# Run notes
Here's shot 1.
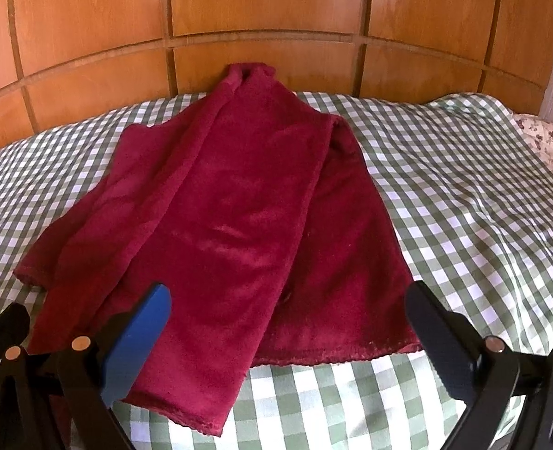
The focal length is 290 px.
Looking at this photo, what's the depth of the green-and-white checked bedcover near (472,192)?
The distance between the lens and the green-and-white checked bedcover near (472,192) is 36.1 centimeters.
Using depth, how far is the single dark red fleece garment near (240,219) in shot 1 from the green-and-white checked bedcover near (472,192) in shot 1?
The green-and-white checked bedcover near (472,192) in shot 1 lies at a distance from the single dark red fleece garment near (240,219) in shot 1 of about 34.2 centimeters.
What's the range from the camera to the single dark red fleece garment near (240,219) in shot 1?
From where the picture was taken, the single dark red fleece garment near (240,219) in shot 1 is about 28.8 centimeters away.
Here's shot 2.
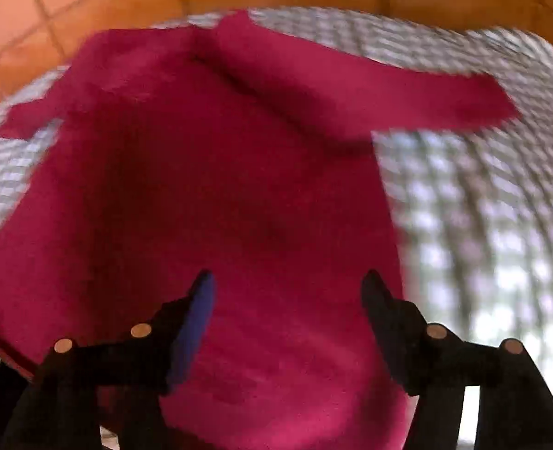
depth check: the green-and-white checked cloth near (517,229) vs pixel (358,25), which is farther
Depth comparison of the green-and-white checked cloth near (517,229) and pixel (358,25): the farther is pixel (358,25).
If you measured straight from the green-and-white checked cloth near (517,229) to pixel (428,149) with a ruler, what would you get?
Taking depth into account, the green-and-white checked cloth near (517,229) and pixel (428,149) are 12.2 centimeters apart.
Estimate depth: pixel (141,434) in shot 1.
Along the camera's viewing axis, pixel (141,434) in shot 1 is 14.1 centimeters out.
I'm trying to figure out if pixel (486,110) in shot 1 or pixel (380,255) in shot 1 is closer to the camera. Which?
Of pixel (486,110) in shot 1 and pixel (380,255) in shot 1, the shallower in depth is pixel (380,255) in shot 1.
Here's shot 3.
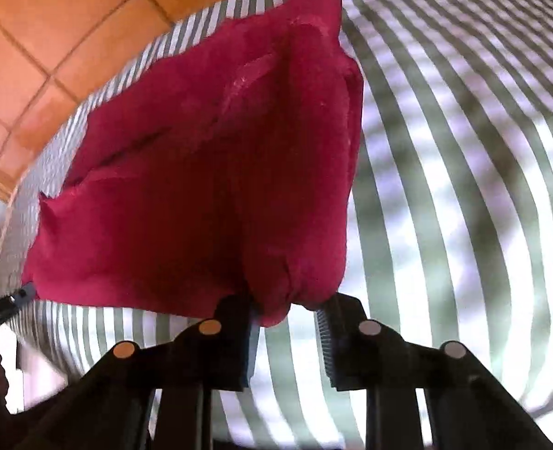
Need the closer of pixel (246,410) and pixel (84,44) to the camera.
Between pixel (246,410) and pixel (84,44), the one more in the foreground is pixel (246,410).
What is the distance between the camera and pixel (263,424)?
From the look of it, pixel (263,424) is 13.4 centimeters from the camera.
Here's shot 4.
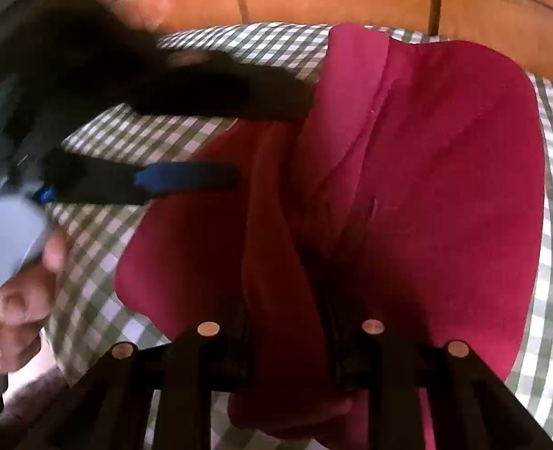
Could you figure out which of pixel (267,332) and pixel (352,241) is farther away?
Of the two, pixel (267,332) and pixel (352,241), the farther is pixel (352,241).
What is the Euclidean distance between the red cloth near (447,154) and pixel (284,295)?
The 3D distance between the red cloth near (447,154) and pixel (284,295) comes to 10.0 centimeters.
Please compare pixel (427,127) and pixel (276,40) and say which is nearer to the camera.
Out of pixel (427,127) and pixel (276,40), closest to the camera is pixel (427,127).
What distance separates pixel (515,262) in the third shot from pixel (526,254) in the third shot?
Measured point to point, pixel (515,262) in the third shot and pixel (526,254) in the third shot are 0.8 centimeters apart.
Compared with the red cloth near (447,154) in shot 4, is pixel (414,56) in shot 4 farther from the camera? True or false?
True
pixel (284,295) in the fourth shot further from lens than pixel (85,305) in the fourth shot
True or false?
False
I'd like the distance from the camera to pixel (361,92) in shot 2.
From the lens, pixel (361,92) in shot 2 is about 27.0 centimeters away.
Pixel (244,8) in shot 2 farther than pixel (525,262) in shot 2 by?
From the viewpoint, pixel (244,8) in shot 2 is farther than pixel (525,262) in shot 2 by approximately 26.2 centimeters.
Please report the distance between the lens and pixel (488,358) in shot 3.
In camera coordinates, pixel (488,358) in shot 3 has a depth of 9.4 centimeters.
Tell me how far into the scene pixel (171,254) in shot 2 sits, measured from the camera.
Looking through the camera, pixel (171,254) in shot 2 is about 22.0 centimeters away.
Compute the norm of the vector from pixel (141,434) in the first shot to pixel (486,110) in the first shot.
The direct distance between pixel (141,434) in the first shot and pixel (486,110) in the first shot works out to 80.4 centimeters.
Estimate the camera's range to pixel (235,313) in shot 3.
The z-distance from the camera to pixel (235,313) in shot 3 is 8.7 centimeters.
